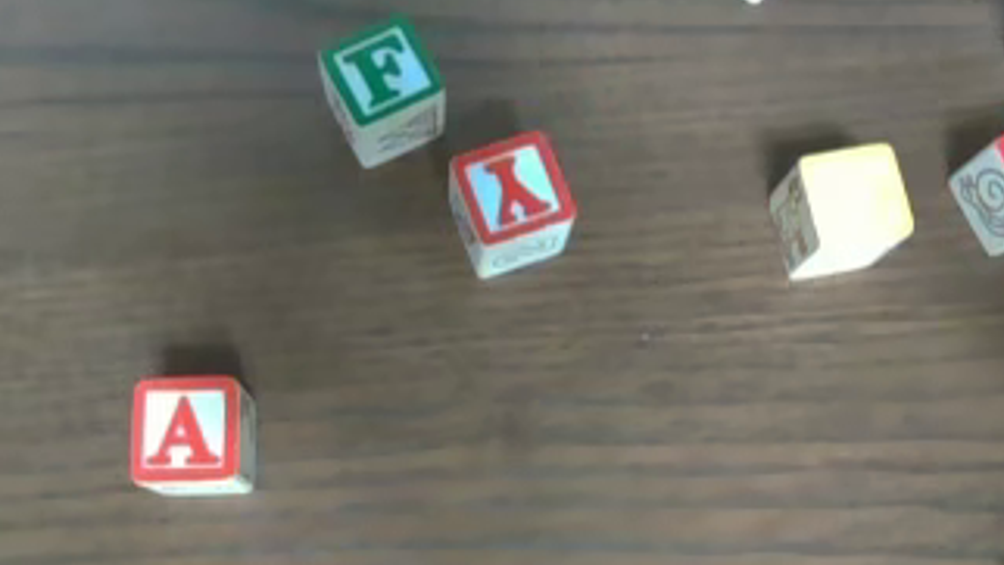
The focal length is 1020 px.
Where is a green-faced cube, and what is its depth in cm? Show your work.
Pixel: (381, 73)
Opposite edges: (357, 34), (414, 148)
Size in the image = sqrt((414 - 357)^2 + (148 - 34)^2) = 127 px
Actual size: about 3.9 cm
Depth = focal length * actual size / size in the image = 1020 * 3.9 / 127 = 31.3 cm
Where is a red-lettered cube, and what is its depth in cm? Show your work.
Pixel: (194, 438)
Opposite edges: (132, 437), (254, 437)
Size in the image = 254 - 132 = 122 px
Actual size: about 3.4 cm
Depth = focal length * actual size / size in the image = 1020 * 3.4 / 122 = 28.4 cm
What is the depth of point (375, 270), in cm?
32.7
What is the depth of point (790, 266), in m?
0.325
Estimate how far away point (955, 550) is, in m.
0.313
